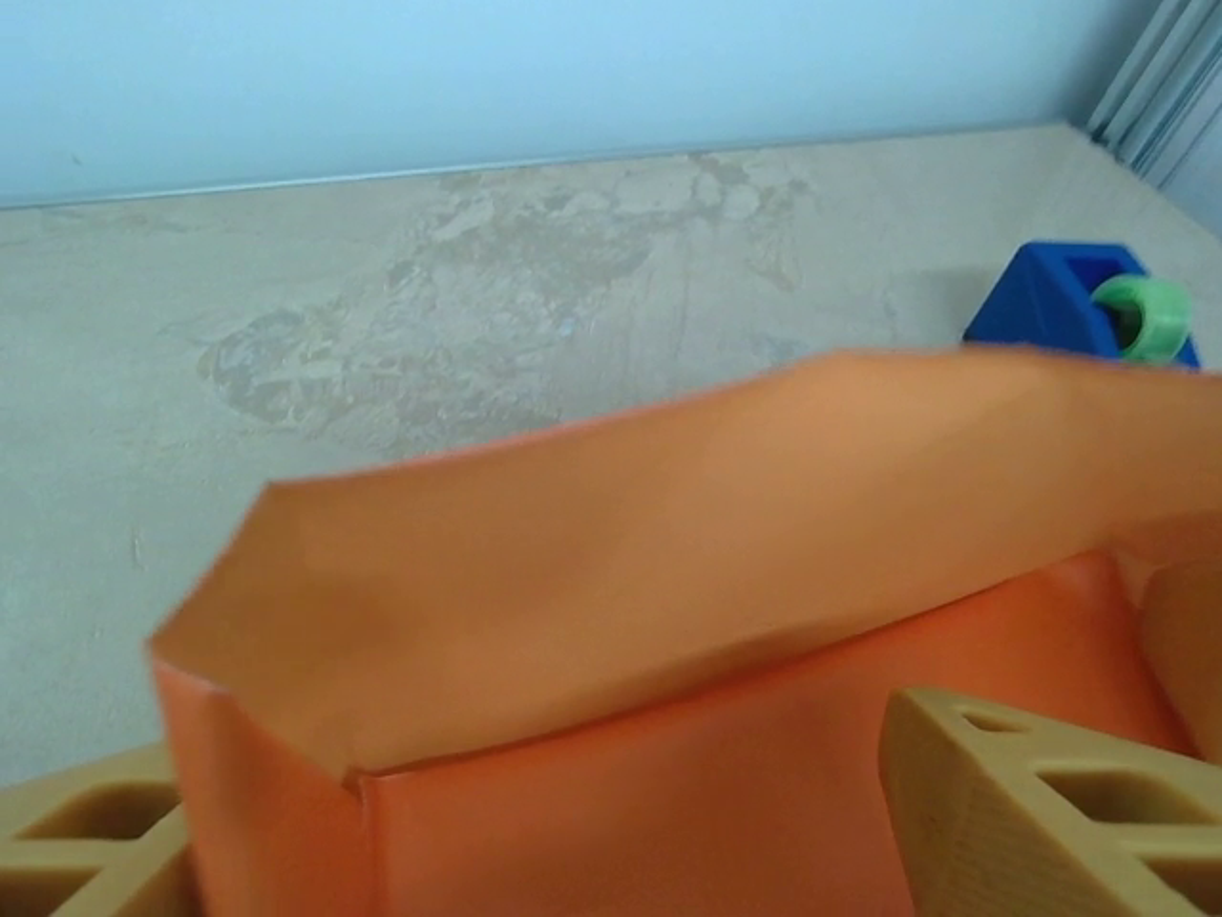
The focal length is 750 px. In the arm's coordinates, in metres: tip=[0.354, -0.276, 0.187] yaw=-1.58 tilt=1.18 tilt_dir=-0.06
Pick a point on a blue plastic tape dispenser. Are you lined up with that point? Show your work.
Blue plastic tape dispenser: pixel (1060, 308)
Spot straight below the gripper: below the picture
Offset right in the picture ≈ 0.223 m
Offset up in the picture ≈ 0.245 m
Picture right, in the arm's axes = (cos(yaw), sin(yaw)) = (cos(-1.58), sin(-1.58)) = (-0.009, -1.000)
Picture up, in the arm's axes = (-sin(yaw), cos(yaw)) = (1.000, -0.009)
Move = offset right * picture right + offset up * picture up = 0.223 * (-0.009, -1.000) + 0.245 * (1.000, -0.009) = (0.243, -0.225) m
Target = tip + move = (0.354, -0.276) + (0.243, -0.225) = (0.597, -0.501) m
Length of the move = sqrt(0.243^2 + (-0.225)^2) = 0.331 m
Lined up (within 0.02 m)? 0.331 >= 0.02, so no
